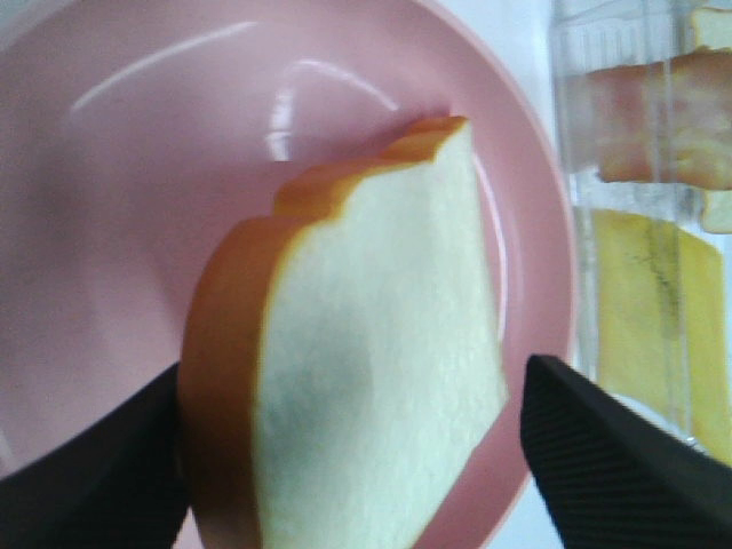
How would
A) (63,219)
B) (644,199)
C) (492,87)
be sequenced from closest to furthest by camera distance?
(63,219)
(492,87)
(644,199)

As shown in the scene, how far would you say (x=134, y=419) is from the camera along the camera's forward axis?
9.1 cm

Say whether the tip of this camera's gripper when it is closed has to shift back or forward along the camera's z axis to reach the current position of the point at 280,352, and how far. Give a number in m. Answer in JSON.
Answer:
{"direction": "back", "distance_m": 0.031}

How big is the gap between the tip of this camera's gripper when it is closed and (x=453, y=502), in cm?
11.8

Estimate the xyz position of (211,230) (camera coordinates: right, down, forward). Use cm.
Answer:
(-4.5, -0.6, 16.6)

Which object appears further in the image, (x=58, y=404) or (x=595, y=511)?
(x=58, y=404)

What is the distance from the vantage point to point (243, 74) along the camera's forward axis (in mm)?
162

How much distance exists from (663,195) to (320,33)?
132 mm

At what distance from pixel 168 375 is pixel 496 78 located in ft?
0.44

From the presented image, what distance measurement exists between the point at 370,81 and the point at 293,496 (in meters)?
0.13

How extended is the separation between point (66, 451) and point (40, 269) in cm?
7.1

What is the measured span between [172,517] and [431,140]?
111 millimetres

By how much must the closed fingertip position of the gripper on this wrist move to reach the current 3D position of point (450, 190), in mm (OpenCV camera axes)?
(24, -48, 34)

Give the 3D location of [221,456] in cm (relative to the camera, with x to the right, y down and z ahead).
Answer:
(-2.2, 3.2, 8.7)

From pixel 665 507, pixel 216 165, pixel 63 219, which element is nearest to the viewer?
pixel 665 507

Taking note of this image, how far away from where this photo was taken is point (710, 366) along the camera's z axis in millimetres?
199

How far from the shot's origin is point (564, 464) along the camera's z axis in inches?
3.95

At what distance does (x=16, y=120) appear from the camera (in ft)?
0.41

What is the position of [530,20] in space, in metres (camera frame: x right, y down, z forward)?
(0.067, -0.092, 0.228)

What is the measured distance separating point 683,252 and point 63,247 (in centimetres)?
19.7

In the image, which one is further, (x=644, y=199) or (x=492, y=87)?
(x=644, y=199)

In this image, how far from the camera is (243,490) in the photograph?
0.282 feet

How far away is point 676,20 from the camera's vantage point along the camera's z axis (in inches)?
10.44

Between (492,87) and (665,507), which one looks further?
(492,87)

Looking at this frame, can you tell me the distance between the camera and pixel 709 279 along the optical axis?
191 mm

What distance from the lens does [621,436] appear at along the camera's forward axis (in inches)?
3.35

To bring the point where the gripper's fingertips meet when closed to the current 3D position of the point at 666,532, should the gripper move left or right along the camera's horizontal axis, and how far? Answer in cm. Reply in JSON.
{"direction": "right", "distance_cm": 3.7}
